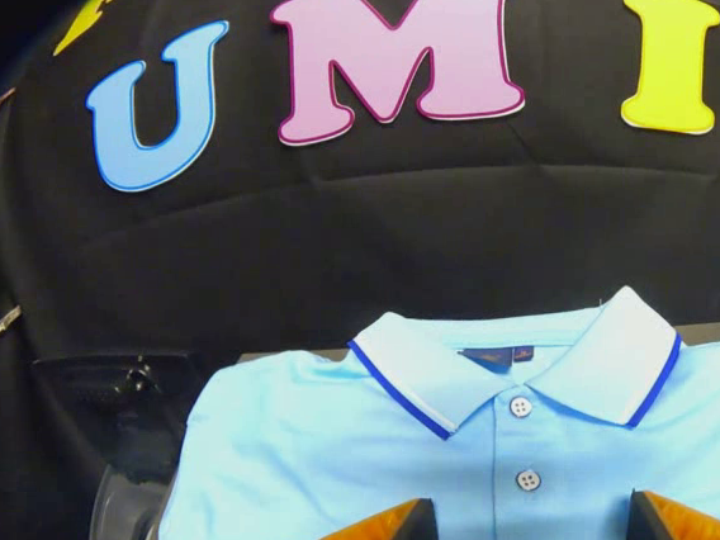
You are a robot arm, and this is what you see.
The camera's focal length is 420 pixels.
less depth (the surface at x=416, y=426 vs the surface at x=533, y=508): the surface at x=533, y=508
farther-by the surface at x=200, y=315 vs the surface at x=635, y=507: 68.9 centimeters
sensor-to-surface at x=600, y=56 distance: 46.1 centimeters
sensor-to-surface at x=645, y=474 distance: 11.2 centimeters
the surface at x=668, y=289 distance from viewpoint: 59.3 centimeters
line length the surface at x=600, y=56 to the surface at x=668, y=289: 49.2 centimeters
